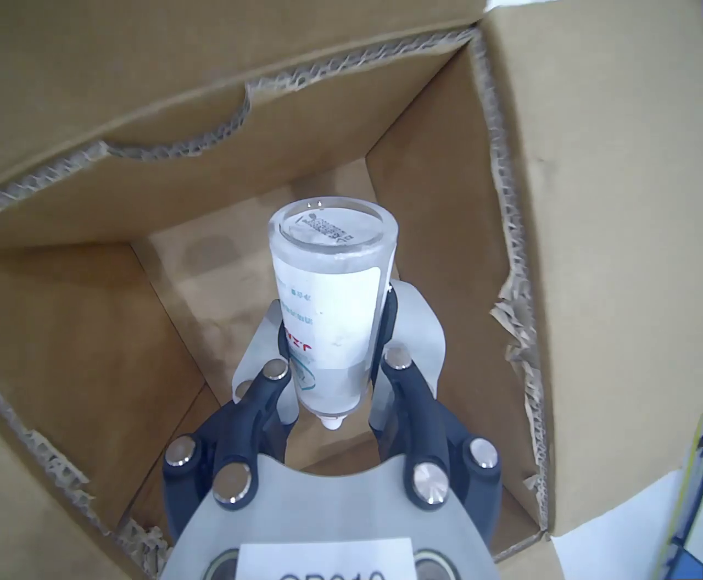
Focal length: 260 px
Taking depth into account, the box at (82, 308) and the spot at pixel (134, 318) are 4.3 cm apart.
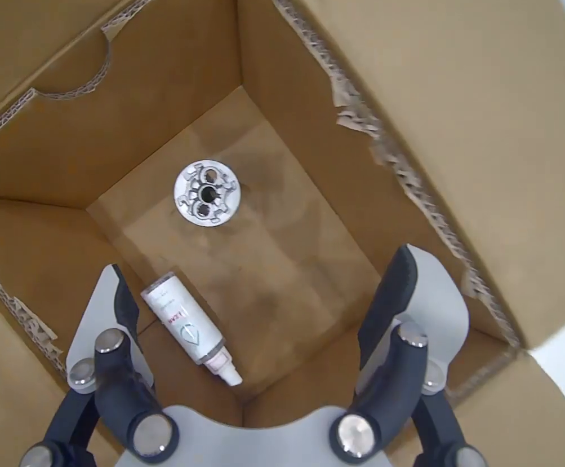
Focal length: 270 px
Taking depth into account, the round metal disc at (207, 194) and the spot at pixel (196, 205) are 1.4 cm apart.
